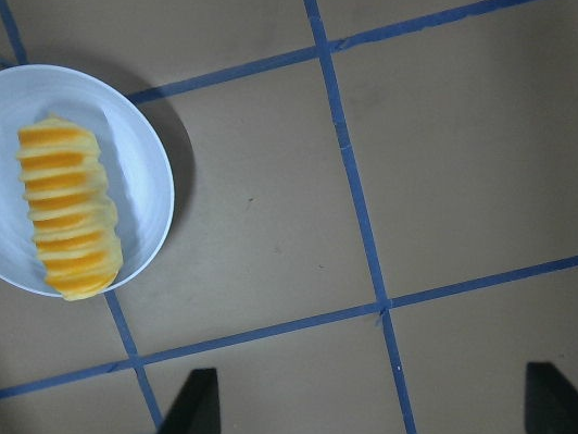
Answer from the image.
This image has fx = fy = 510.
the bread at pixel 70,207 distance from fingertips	332mm.
